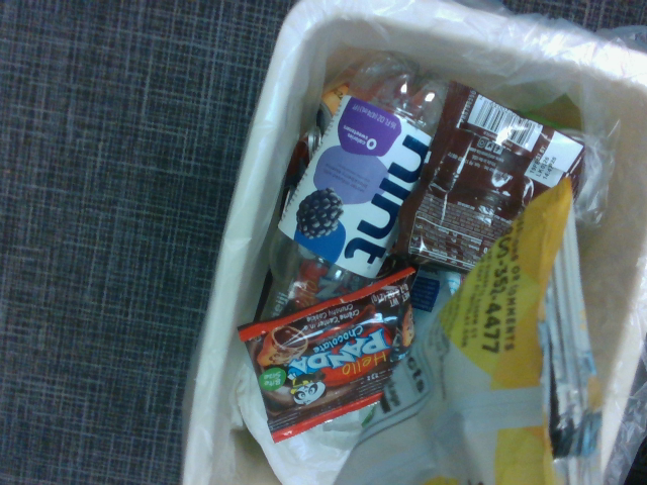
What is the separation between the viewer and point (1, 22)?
1.637ft

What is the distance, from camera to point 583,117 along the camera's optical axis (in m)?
0.352

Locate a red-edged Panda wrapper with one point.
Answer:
(333, 354)

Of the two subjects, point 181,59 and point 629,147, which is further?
point 181,59

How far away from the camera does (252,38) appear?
0.501m

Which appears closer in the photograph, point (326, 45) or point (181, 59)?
point (326, 45)

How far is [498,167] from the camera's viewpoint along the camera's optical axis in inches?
14.32

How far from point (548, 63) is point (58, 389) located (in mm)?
470

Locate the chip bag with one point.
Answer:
[506,354]

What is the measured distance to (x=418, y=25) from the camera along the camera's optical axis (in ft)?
1.031

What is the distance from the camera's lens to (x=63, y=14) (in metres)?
0.500

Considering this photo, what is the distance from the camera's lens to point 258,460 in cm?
40.6

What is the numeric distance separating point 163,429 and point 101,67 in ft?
1.036

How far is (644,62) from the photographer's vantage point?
316 mm

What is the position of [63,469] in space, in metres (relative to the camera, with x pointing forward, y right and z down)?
(0.552, -0.232, 0.202)

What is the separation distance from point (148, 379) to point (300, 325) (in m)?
0.250

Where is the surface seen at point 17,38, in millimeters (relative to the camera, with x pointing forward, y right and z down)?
(502, -248, -166)

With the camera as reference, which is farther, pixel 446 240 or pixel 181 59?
pixel 181 59

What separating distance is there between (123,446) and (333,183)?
0.346m
